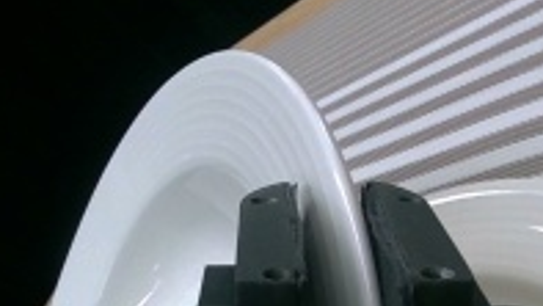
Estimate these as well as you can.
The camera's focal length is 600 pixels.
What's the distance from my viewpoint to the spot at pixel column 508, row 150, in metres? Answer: 0.262 metres
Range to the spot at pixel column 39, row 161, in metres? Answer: 1.351 metres
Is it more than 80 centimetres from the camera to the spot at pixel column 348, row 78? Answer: No
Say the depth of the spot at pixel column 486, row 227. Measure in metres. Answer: 0.178 metres
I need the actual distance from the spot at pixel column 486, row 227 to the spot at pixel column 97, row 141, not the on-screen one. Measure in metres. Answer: 1.356 metres
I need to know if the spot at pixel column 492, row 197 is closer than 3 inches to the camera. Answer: No
